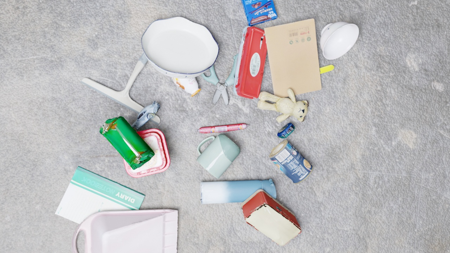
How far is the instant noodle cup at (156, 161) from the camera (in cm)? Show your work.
Edges: (123, 160), (168, 149)
Actual size across the view ≈ 12.5 cm
Size in pixels = sqrt((168 - 123)^2 + (160 - 149)^2) = 46 px
Focal length ≈ 320 px
Distance from the camera = focal length * actual size / size in pixels = 320 * 12.5 / 46 = 87.0 cm
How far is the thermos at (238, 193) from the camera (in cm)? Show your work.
Edges: (200, 193), (276, 190)
Actual size across the view ≈ 21.8 cm
Size in pixels = sqrt((276 - 200)^2 + (193 - 190)^2) = 76 px
Distance from the camera = focal length * actual size / size in pixels = 320 * 21.8 / 76 = 91.8 cm
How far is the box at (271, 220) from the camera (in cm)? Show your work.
Edges: (246, 199), (295, 237)
Actual size across the view ≈ 17.2 cm
Size in pixels = sqrt((295 - 246)^2 + (237 - 199)^2) = 62 px
Distance from the camera = focal length * actual size / size in pixels = 320 * 17.2 / 62 = 88.8 cm
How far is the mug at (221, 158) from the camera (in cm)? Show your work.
Edges: (228, 137), (202, 167)
Actual size across the view ≈ 11.2 cm
Size in pixels = sqrt((228 - 202)^2 + (167 - 137)^2) = 40 px
Distance from the camera = focal length * actual size / size in pixels = 320 * 11.2 / 40 = 89.6 cm
